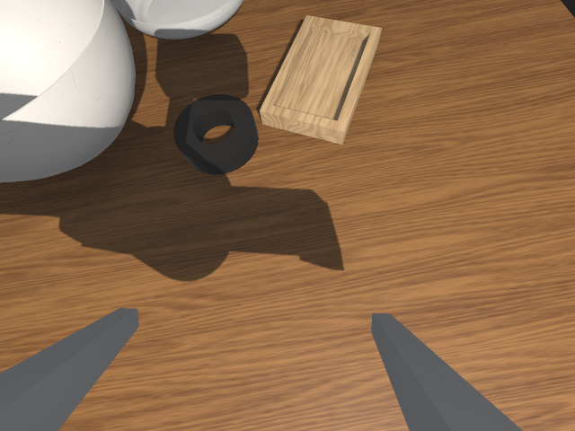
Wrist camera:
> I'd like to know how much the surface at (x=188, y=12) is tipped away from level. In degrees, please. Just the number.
0
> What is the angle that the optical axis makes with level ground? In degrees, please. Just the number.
68
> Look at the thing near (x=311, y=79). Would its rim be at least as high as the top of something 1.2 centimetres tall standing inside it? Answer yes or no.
No.
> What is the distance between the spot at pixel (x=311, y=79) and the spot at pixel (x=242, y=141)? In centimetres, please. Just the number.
8.5
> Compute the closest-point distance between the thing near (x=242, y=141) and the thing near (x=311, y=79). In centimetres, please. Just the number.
0.6
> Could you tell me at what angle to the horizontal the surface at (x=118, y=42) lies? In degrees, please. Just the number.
84
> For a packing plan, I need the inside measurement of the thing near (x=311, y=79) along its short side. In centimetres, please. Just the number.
5.2
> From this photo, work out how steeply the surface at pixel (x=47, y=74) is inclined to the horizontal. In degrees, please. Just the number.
45
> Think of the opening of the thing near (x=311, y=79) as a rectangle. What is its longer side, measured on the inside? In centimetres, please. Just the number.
9.6
